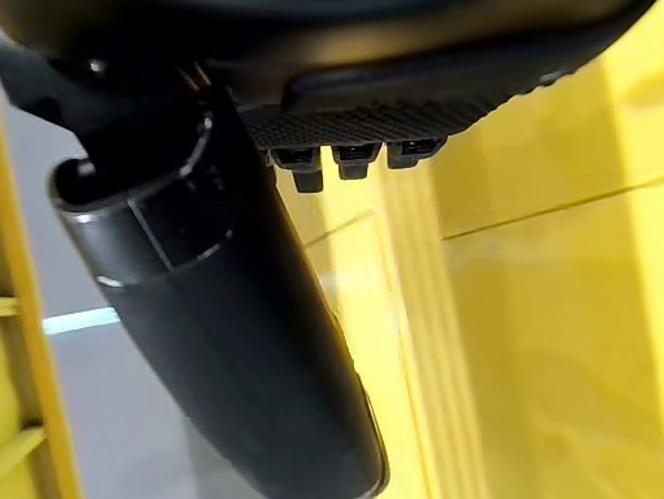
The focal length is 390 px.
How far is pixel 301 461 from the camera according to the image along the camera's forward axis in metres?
0.083

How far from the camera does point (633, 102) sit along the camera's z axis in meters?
0.496

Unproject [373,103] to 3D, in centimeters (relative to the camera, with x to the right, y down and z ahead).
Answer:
(0.6, -2.3, 6.5)

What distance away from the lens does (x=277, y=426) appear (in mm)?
76

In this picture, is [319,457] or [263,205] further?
[319,457]

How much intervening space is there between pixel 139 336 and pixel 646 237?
0.595 m

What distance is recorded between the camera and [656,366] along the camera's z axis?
19.47 inches

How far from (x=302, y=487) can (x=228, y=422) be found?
2.9cm

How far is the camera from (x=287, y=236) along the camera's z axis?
0.226 ft

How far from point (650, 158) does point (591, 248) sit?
0.127 meters

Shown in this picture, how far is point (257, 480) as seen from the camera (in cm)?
8.4

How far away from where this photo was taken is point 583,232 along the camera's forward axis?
0.565 meters

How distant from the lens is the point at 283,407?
0.244 feet

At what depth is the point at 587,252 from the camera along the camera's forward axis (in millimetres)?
561

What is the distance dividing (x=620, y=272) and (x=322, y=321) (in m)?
0.584

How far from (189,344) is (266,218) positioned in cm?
2.4

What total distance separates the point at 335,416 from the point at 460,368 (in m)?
0.255

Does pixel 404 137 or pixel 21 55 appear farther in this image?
pixel 404 137

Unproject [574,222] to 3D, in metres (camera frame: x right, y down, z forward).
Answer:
(0.339, -0.037, 0.575)

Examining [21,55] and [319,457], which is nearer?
[21,55]

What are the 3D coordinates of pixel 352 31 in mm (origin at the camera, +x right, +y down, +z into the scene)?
(2, -26, 50)
